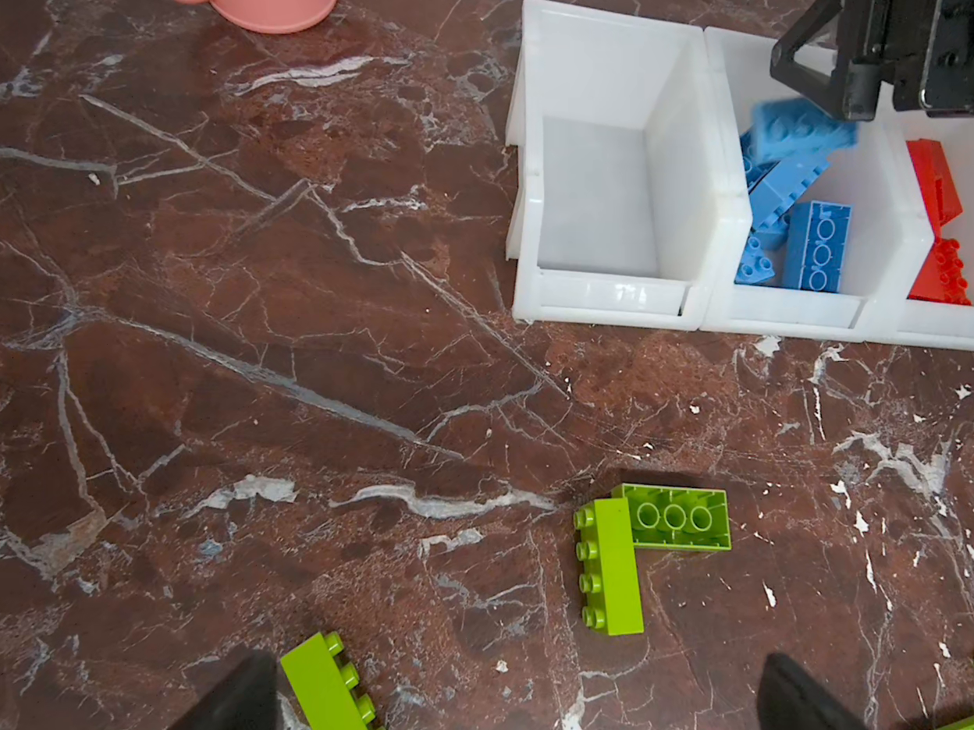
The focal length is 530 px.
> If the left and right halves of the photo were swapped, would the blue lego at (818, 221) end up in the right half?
No
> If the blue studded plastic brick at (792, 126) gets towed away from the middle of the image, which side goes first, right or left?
Right
